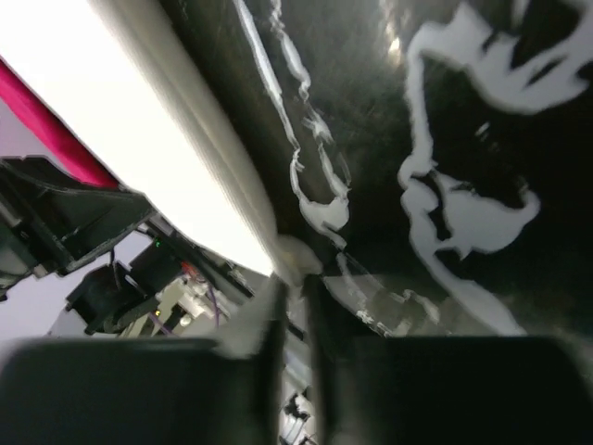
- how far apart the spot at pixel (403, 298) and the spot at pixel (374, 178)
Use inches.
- 1.9 inches
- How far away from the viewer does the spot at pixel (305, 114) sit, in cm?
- 7.4 centimeters
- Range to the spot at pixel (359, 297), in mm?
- 133 millimeters
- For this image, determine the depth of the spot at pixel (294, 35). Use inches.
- 2.4 inches
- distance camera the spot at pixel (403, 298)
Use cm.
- 10.6 centimeters
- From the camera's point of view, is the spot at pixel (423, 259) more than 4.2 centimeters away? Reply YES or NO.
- YES
